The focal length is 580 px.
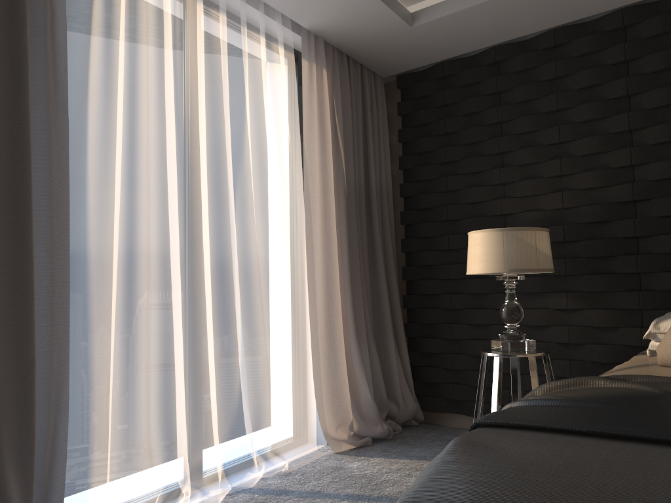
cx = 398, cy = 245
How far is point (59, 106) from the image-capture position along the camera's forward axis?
2.03m

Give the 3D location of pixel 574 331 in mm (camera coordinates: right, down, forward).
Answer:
(1018, 499, 3346)

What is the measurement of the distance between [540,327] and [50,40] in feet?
9.30

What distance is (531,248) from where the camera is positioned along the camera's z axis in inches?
114

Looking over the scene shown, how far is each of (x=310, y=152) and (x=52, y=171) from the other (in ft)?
5.26

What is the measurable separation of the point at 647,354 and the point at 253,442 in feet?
6.73

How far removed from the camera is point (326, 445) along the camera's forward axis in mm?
3531

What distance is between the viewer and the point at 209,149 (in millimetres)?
2775

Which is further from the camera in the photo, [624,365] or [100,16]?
[624,365]

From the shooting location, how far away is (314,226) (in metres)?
3.39

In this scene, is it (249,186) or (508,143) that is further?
(508,143)

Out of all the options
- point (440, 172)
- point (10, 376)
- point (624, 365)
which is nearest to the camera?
point (10, 376)

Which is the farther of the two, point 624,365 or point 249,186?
point 249,186

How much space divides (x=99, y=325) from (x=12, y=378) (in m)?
0.43

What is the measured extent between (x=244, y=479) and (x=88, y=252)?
53.3 inches

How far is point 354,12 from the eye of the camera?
10.6 ft

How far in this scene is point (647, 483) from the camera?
45.4 inches

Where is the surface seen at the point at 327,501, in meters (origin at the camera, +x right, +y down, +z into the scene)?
(-0.32, 1.15, 2.60)

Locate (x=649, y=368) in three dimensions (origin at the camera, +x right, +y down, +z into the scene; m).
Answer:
(0.98, 0.48, 2.27)

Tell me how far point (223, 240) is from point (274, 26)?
1281 millimetres

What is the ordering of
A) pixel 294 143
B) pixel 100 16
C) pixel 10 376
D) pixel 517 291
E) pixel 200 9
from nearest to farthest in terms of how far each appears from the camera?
pixel 10 376
pixel 100 16
pixel 200 9
pixel 294 143
pixel 517 291

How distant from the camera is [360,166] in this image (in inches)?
153

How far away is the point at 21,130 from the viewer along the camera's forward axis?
1848mm
